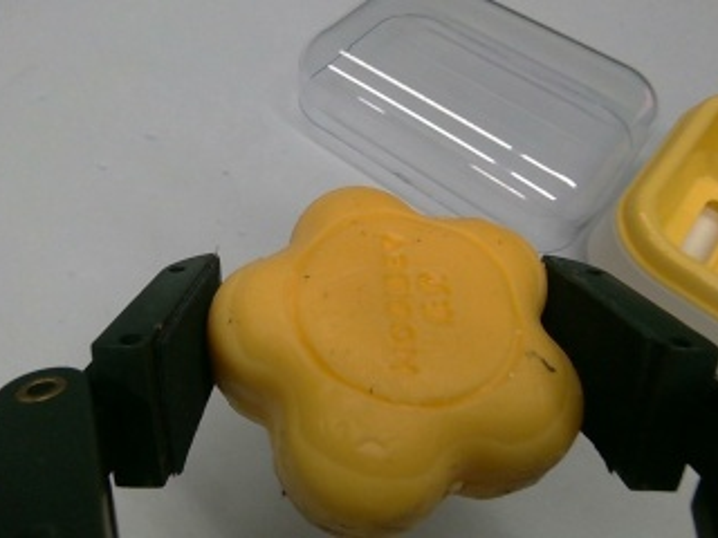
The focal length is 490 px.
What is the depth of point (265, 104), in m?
0.208
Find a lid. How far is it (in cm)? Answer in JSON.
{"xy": [485, 117], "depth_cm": 21.0}
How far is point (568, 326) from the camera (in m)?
0.083
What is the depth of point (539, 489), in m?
0.139
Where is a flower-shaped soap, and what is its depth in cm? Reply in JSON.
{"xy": [391, 362], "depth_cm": 6.5}
